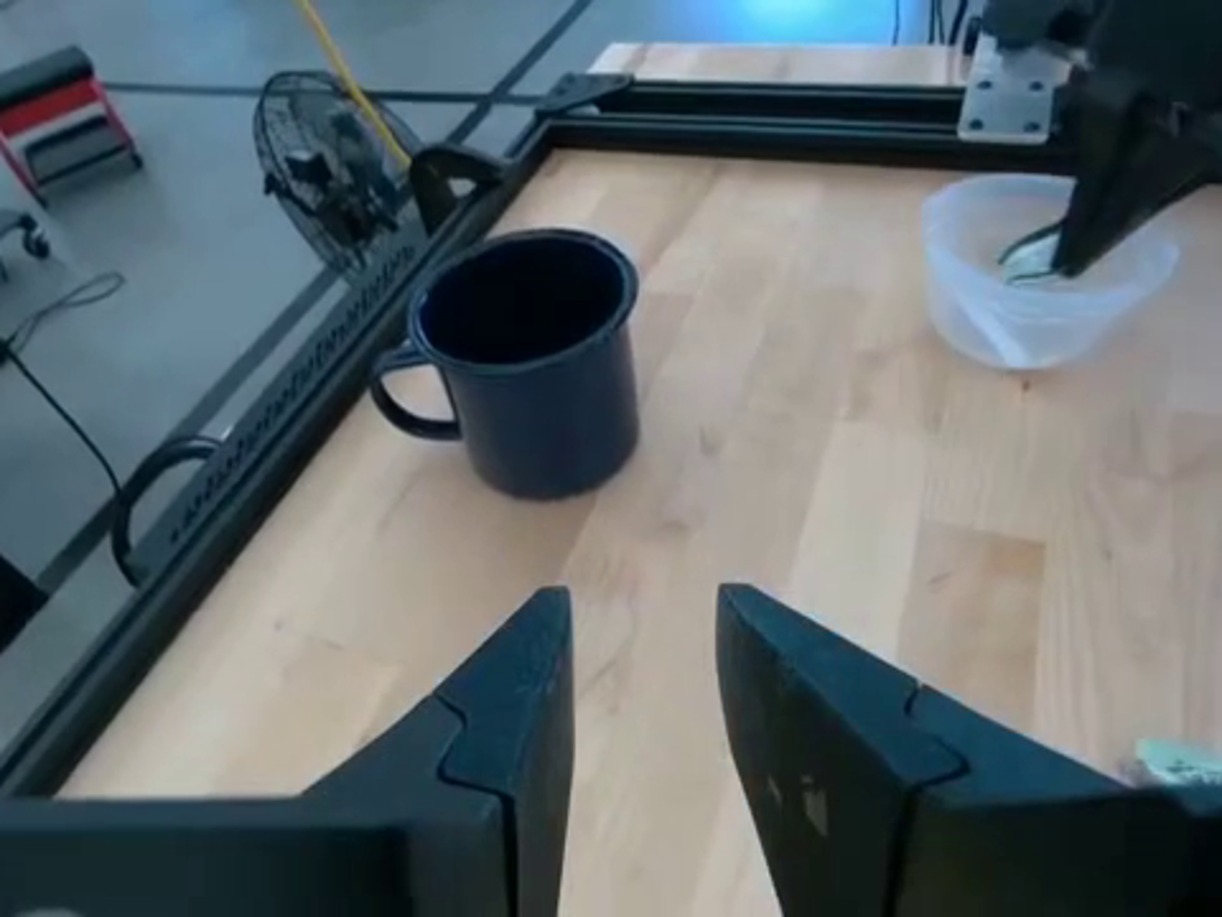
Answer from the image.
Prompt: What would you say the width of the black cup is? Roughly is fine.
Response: 11 cm

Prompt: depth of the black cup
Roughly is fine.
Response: 41 cm

